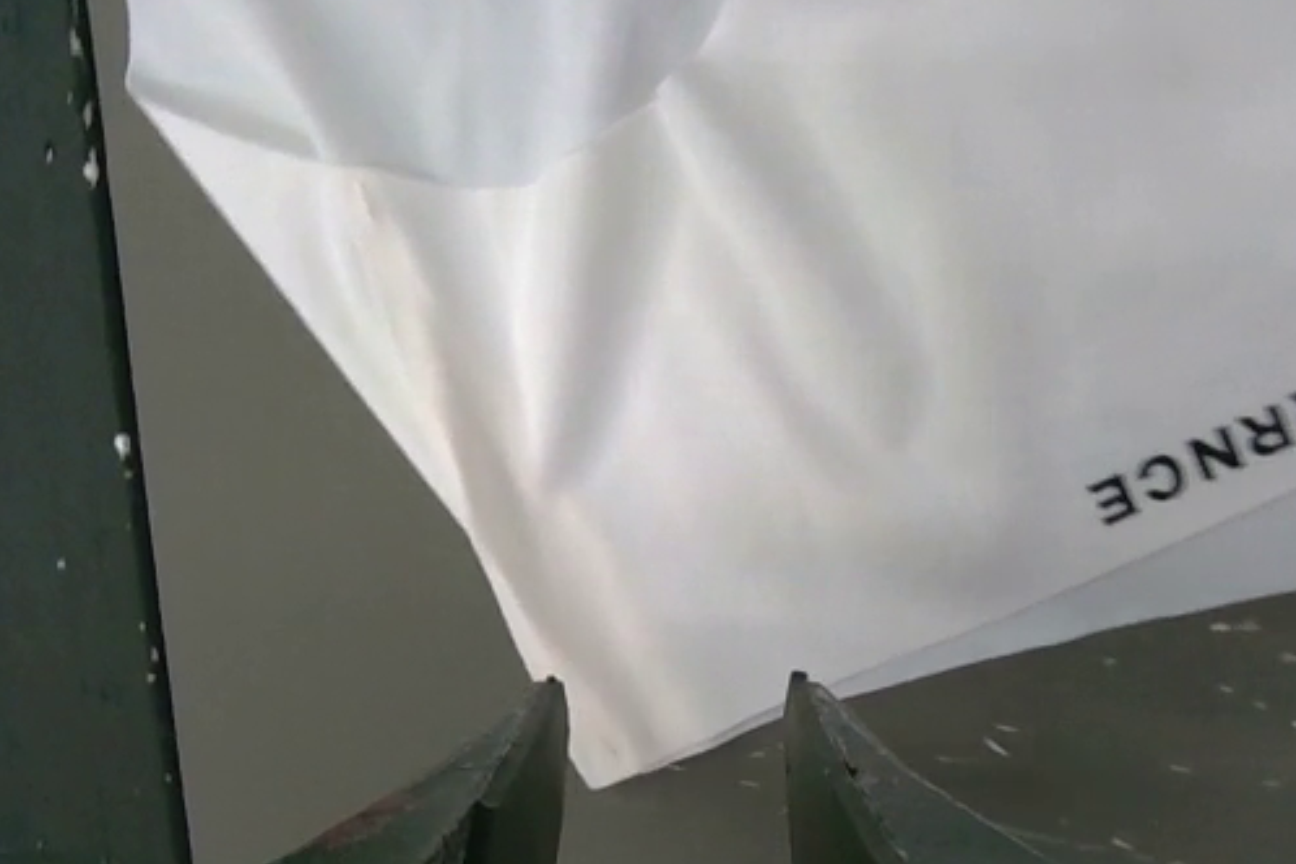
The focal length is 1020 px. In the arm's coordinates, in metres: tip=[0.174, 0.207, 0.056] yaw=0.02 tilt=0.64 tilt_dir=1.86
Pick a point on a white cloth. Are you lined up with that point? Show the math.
White cloth: pixel (823, 303)
Spot straight below the gripper: (723, 616)
Error right in the picture ≈ 0.017 m
Error up in the picture ≈ 0.058 m
Picture right, in the arm's axes = (cos(yaw), sin(yaw)) = (cos(0.02), sin(0.02)) = (1.000, 0.020)
Picture up, in the arm's axes = (-sin(yaw), cos(yaw)) = (-0.020, 1.000)
Move = error right × picture right + error up × picture up = 0.017 × (1.000, 0.020) + 0.058 × (-0.020, 1.000) = (0.016, 0.058) m
Goal = tip + move = (0.174, 0.207) + (0.016, 0.058) = (0.190, 0.265) m
Length of the move = √(0.016² + 0.058²) = 0.060 m
Lined up (within 0.02 m)? 0.060 ≥ 0.02, so no
